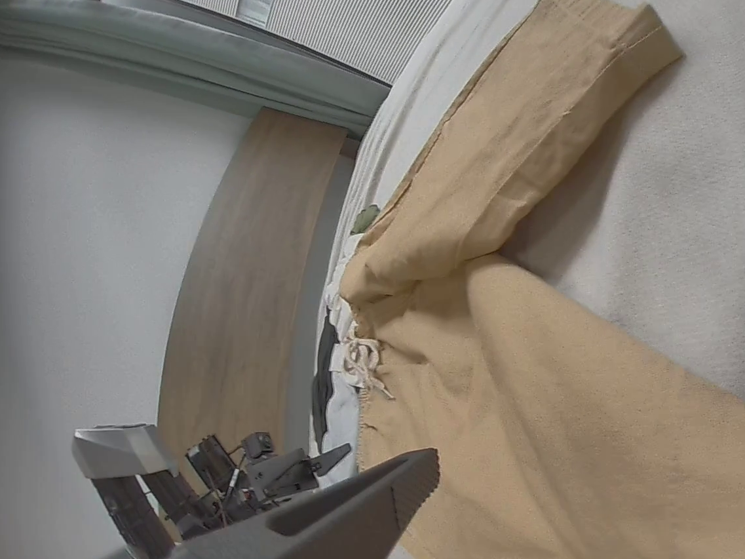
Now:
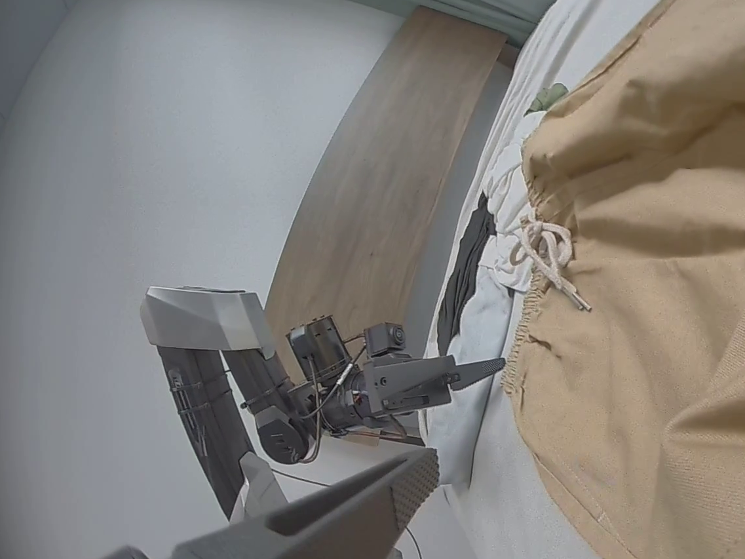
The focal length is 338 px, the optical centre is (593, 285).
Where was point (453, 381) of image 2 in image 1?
[317, 469]
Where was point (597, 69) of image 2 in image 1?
[390, 203]
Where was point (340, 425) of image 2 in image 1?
[247, 519]
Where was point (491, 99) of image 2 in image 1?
[336, 196]
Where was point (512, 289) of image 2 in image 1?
[356, 387]
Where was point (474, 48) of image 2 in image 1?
[316, 145]
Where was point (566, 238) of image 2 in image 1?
[374, 349]
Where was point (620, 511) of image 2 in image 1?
[419, 525]
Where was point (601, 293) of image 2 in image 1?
[398, 387]
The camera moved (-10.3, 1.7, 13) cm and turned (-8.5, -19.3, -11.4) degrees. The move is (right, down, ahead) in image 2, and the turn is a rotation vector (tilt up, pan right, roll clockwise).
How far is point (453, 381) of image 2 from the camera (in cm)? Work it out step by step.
In image 1: (317, 469)
Lens distortion: too large to triangulate
Depth by eye ≈ 28.4 cm
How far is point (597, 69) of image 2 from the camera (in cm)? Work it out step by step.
In image 1: (390, 203)
Lens distortion: too large to triangulate
Depth by eye ≈ 32.7 cm
